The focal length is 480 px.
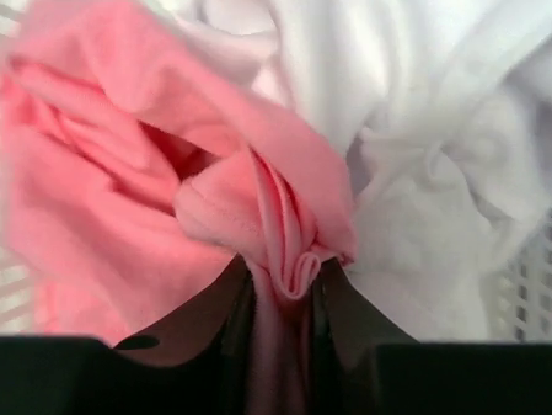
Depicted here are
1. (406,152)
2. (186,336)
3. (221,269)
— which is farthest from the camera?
(406,152)

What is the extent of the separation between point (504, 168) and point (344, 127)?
0.066m

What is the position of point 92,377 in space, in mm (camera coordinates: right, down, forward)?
(-13, 12, 35)

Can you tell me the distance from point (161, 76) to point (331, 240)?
6.3 cm

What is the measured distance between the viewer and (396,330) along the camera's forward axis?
7.8cm

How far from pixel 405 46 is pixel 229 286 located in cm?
9.2

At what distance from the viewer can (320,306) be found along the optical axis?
0.094 meters

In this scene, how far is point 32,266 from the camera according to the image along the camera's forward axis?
185mm

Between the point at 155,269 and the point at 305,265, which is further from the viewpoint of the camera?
the point at 155,269

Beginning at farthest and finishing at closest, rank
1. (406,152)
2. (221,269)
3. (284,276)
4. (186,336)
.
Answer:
1. (406,152)
2. (221,269)
3. (284,276)
4. (186,336)

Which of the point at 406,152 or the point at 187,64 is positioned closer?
the point at 187,64

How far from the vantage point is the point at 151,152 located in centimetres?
14.6

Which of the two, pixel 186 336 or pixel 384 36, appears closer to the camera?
pixel 186 336

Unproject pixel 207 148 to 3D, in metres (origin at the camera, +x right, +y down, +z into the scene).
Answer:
(-0.020, -0.017, 0.142)

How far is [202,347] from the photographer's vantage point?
0.069 metres

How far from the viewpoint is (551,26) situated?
13.5 centimetres

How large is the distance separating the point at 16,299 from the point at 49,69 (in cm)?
8.9

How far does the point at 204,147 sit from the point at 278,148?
0.032m

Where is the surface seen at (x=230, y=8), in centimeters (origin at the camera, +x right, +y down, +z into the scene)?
(-1.5, -6.6, 15.9)

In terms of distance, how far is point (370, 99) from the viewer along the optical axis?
0.149 m

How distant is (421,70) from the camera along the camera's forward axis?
0.146 metres

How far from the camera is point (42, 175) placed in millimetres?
163

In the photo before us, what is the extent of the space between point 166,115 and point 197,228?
0.033 m
